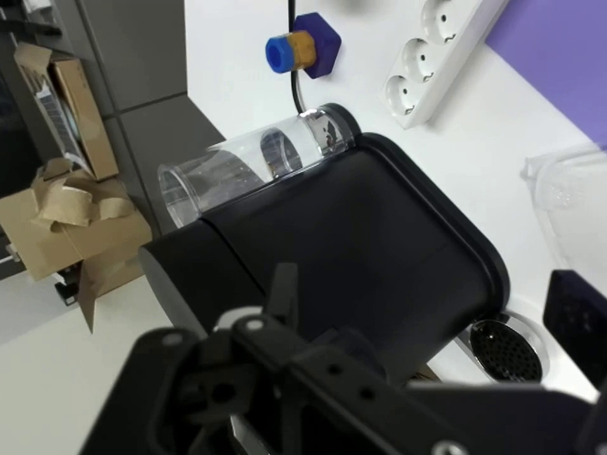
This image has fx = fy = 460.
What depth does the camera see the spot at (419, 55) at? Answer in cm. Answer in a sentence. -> The camera is separated from the spot at (419, 55) by 42.4 cm.
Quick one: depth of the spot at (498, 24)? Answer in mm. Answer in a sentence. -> Seen from the camera, the spot at (498, 24) lies at a depth of 382 mm.
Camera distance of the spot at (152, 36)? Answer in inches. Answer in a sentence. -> The distance from the camera to the spot at (152, 36) is 53.4 in.
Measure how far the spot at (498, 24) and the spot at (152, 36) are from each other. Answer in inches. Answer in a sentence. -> As the crow flies, the spot at (498, 24) to the spot at (152, 36) is 47.2 in.
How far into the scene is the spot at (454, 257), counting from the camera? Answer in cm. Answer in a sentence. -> The spot at (454, 257) lies at roughly 49.2 cm from the camera.
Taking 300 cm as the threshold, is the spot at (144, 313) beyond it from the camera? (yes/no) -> No
